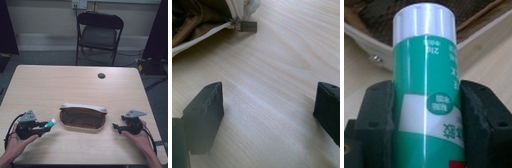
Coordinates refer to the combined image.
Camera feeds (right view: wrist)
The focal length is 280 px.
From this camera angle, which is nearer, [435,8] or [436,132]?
[436,132]

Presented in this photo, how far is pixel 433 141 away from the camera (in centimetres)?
8.7

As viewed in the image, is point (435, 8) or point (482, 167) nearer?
point (482, 167)

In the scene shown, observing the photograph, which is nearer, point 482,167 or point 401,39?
point 482,167

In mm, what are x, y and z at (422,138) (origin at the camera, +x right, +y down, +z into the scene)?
(-2, 17, 87)

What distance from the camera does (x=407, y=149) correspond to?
0.285ft

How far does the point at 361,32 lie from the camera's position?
0.171 m

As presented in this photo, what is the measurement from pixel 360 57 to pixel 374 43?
0.037 m

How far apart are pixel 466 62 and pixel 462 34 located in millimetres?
23

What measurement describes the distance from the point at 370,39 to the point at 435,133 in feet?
0.324

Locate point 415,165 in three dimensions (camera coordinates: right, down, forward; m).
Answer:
(-0.004, 0.025, 0.084)

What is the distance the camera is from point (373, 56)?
0.179 meters

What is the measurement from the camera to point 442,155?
0.086 m

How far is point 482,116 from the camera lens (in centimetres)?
8.3

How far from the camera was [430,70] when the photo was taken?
97mm

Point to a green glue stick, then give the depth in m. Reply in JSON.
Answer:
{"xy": [425, 126], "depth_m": 0.089}

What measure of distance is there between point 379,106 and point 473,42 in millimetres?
170

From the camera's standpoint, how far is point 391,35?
0.184 m
